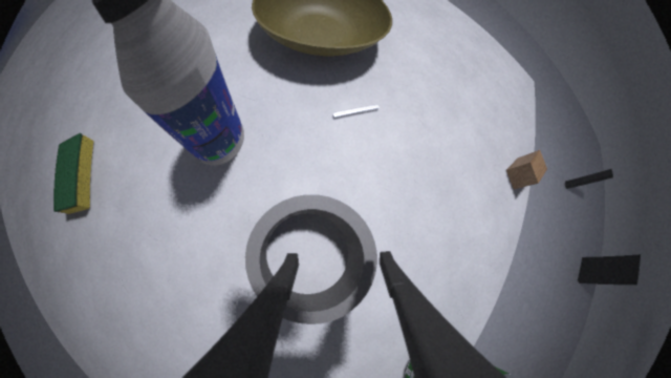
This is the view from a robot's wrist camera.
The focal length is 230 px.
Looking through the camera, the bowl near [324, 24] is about 248 mm away.
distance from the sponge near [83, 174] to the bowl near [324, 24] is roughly 362 mm
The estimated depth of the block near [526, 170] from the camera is 236 mm.
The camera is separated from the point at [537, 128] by 1525 mm.
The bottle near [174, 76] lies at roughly 77 mm from the camera.
